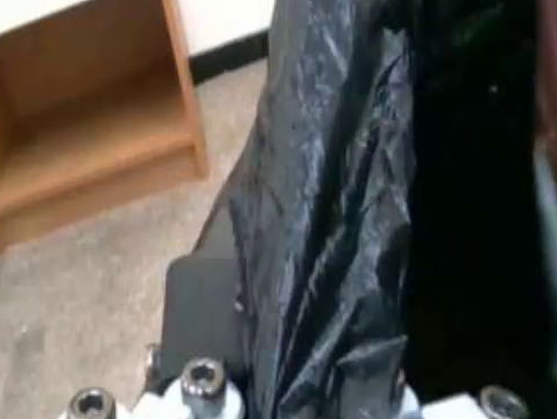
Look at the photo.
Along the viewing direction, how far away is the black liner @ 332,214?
103 millimeters.

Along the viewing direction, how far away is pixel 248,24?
1234 millimeters.

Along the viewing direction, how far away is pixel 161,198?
965 millimeters.

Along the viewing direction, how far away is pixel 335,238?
101 millimeters.

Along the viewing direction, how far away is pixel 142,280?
824 millimeters.

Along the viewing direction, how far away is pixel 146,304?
787 millimeters.

